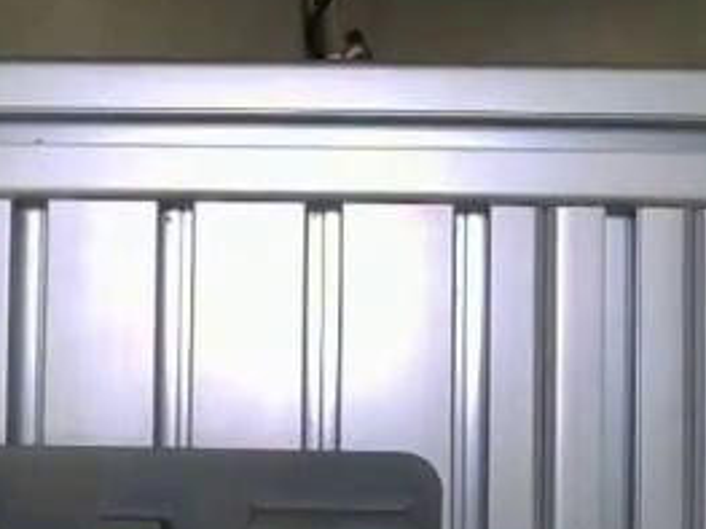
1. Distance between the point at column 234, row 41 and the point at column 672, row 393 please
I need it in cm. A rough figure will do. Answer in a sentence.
The straight-line distance between the point at column 234, row 41 and the point at column 672, row 393 is 93 cm.
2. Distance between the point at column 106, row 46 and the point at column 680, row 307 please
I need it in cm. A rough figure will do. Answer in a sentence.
The straight-line distance between the point at column 106, row 46 and the point at column 680, row 307 is 96 cm.
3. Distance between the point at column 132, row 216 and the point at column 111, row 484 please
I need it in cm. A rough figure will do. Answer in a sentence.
The straight-line distance between the point at column 132, row 216 and the point at column 111, row 484 is 7 cm.
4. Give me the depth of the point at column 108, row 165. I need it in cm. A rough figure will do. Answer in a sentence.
In camera coordinates, the point at column 108, row 165 has a depth of 28 cm.
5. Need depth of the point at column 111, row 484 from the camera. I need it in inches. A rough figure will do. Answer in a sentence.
The estimated depth of the point at column 111, row 484 from the camera is 10 in.
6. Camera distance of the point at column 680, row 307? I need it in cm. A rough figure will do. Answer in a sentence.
The distance between the lens and the point at column 680, row 307 is 28 cm.
